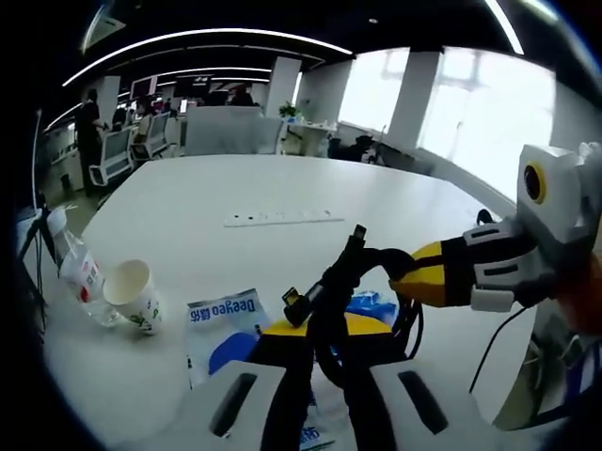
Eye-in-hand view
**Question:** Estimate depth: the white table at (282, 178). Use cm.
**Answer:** 65.6 cm.

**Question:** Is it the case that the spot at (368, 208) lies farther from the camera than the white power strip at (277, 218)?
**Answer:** Yes.

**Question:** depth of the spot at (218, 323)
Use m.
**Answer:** 0.204 m.

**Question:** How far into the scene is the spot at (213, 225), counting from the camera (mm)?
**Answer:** 378 mm.

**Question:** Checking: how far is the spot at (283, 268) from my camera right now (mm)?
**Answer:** 327 mm.

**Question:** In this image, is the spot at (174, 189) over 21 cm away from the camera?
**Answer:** Yes.

